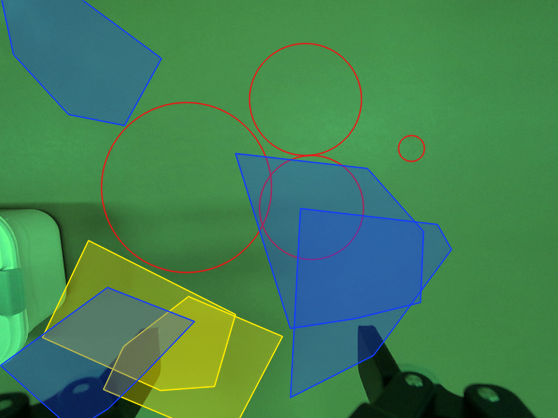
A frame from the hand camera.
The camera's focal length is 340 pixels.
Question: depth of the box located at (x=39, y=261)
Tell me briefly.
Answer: It's about 539 mm away.

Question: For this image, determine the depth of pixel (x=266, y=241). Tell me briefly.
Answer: 605 mm.

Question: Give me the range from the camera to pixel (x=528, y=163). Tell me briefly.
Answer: The camera is 566 mm from pixel (x=528, y=163).

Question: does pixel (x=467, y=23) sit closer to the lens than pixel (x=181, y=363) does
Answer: yes

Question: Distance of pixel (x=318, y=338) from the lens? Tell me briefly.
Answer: Roughly 628 mm from the viewpoint.

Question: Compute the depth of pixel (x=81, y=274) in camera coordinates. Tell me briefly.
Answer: It's 628 mm away.

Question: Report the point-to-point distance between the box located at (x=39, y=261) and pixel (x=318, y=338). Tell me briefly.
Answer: Close to 493 mm.

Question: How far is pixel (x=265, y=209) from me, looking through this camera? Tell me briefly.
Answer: Depth: 597 mm.

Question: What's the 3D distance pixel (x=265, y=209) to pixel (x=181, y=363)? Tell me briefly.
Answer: Close to 343 mm.

